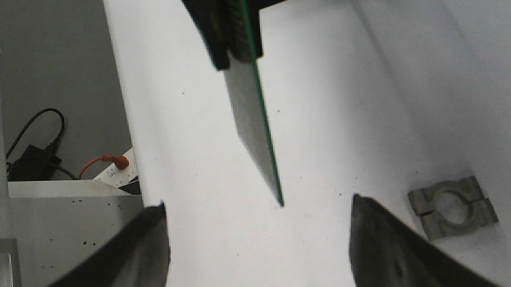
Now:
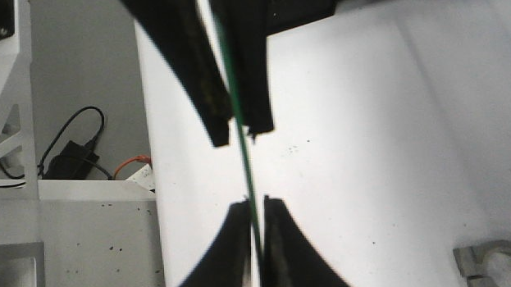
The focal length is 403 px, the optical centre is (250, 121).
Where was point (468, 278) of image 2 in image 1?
[421, 215]
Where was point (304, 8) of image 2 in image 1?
out of view
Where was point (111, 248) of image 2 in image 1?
[84, 242]
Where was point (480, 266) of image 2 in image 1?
[430, 204]
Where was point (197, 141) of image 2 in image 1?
[174, 117]
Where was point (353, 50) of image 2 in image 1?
[314, 27]
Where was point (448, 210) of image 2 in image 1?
[403, 161]
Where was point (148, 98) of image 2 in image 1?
[123, 80]
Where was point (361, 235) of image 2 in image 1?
[329, 189]
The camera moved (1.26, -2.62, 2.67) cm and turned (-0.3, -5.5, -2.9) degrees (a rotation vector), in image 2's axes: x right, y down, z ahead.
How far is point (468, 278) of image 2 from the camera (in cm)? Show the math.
Same point in image 1: (421, 215)
Lens distortion: small
Without the rotation = (421, 215) rotated by (0.3, 5.5, 2.9) degrees = (463, 227)
Shift in y = 227 - 278 = -51 px
Pixels from centre = 227 - 121 = 106 px
Depth = (focal length * move down - pixels from centre * move ahead) / shift = (403 * (-2.62) - 106 * 2.67) / (-51) = (-1055.86 - 283.02) / (-51) = -1338.88 / (-51) = 26.3 cm
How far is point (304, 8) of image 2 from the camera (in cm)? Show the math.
Same point in image 1: out of view, so can't triangulate
Estimated depth ~ 37.0 cm
